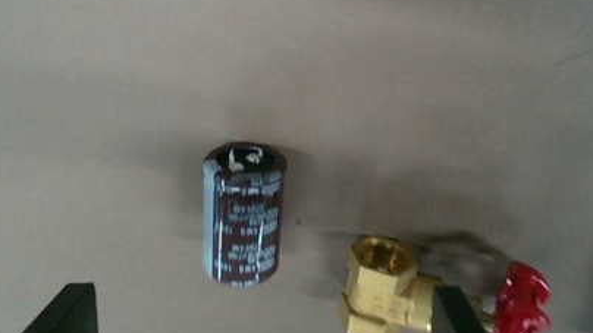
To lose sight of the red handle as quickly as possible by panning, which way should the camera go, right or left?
Left
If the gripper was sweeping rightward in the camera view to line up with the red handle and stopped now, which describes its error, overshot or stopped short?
Stopped short
